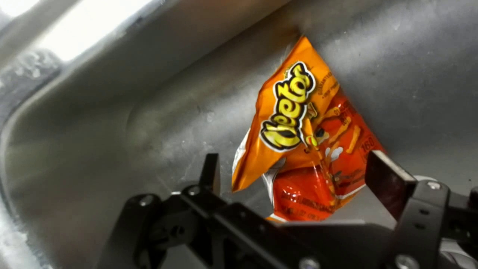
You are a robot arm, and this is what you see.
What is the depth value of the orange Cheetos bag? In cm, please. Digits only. 16.8
